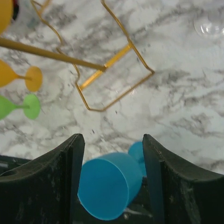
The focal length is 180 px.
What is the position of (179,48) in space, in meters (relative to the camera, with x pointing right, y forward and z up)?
(0.128, 0.342, 0.120)

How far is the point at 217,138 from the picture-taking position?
1.036ft

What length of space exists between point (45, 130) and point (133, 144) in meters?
0.270

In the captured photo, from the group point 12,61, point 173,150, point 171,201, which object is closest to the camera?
point 171,201

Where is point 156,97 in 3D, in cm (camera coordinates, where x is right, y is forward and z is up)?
(9.0, 36.7, 3.0)

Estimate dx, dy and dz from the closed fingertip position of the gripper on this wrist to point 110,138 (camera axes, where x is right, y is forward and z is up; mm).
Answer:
(-4, 274, -41)

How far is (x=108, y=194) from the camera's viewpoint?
0.276 meters

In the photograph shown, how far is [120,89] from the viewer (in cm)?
40.5

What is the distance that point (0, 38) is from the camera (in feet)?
0.623

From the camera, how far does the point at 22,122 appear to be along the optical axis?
0.572m

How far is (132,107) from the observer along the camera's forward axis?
39.4 cm

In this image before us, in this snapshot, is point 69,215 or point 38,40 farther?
point 38,40

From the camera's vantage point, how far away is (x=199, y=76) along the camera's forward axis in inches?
12.87

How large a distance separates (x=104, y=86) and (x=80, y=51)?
0.381 ft

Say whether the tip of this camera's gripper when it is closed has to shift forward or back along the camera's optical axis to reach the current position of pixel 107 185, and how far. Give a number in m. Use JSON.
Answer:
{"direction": "forward", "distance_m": 0.136}

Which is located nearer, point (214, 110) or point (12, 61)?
point (214, 110)

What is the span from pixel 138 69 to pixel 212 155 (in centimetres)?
21.8

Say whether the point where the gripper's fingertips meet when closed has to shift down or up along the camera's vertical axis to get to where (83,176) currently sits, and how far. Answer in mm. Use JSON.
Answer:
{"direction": "down", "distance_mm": 72}

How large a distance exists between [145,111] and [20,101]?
40.5cm

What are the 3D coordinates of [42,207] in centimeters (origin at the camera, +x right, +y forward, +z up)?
(-2.7, 7.2, -3.8)

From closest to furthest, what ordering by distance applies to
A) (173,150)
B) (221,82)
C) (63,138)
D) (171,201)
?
(171,201)
(221,82)
(173,150)
(63,138)

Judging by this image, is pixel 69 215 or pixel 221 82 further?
pixel 221 82

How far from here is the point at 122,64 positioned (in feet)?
1.319

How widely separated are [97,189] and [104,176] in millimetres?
21

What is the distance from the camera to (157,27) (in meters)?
0.361

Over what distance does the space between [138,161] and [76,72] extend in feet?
0.860

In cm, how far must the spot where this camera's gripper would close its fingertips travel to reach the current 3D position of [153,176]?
5.8
